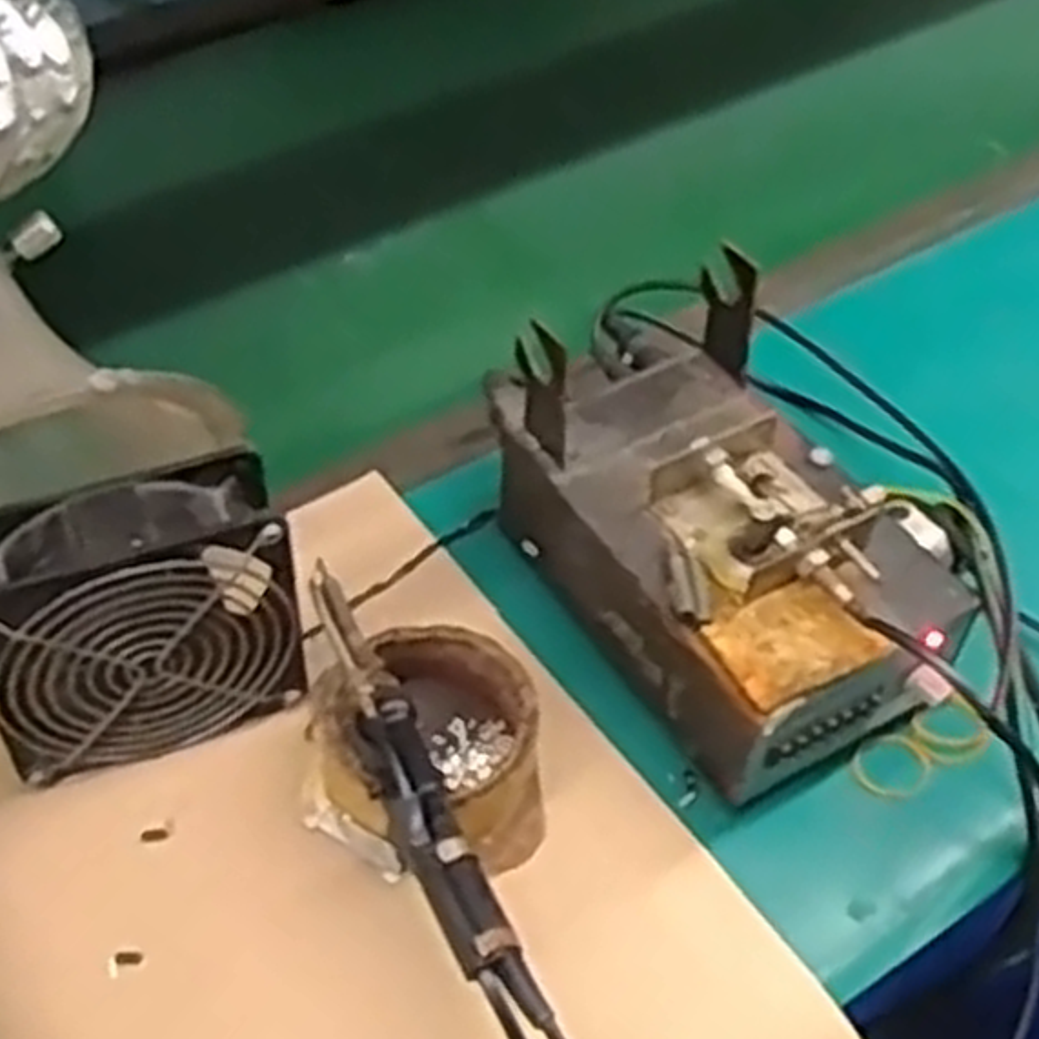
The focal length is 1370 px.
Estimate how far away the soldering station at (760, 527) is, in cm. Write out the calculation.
Edges: (533, 324), (846, 750)
Actual size across the view ≈ 22.6 cm
Size in the image = √((846 - 533)² + (750 - 324)²) = 529 px
Distance = focal length × actual size / size in the image = 1370 × 22.6 / 529 = 58.5 cm
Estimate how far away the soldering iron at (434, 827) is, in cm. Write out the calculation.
Edges: (325, 568), (534, 1027)
Actual size across the view ≈ 18.4 cm
Size in the image = √((534 - 325)² + (1027 - 568)²) = 504 px
Distance = focal length × actual size / size in the image = 1370 × 18.4 / 504 = 50.0 cm
